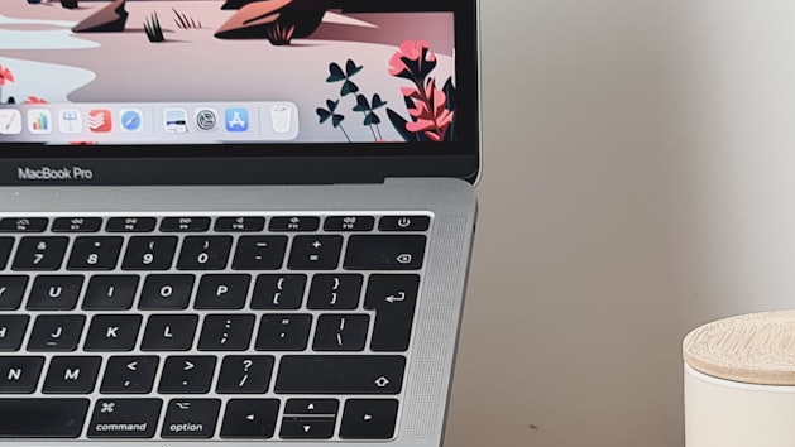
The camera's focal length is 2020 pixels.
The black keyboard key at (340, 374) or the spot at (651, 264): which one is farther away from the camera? the spot at (651, 264)
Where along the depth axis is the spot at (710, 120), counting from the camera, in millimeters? approximately 783 mm
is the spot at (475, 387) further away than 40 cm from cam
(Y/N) Y
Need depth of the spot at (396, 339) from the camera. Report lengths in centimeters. approximately 65.9 cm
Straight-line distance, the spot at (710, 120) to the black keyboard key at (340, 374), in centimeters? approximately 20.5 cm
